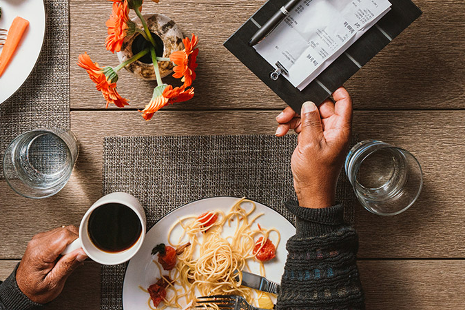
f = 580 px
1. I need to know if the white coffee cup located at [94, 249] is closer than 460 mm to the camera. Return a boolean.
False
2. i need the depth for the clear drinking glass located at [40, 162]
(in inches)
27.2 in
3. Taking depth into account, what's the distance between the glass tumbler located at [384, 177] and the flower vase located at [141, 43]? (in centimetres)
32.3 cm
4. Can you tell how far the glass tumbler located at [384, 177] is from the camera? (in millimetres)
681 mm
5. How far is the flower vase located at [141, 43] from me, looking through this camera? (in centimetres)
63.3 cm
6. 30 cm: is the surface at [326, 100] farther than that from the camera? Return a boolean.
True
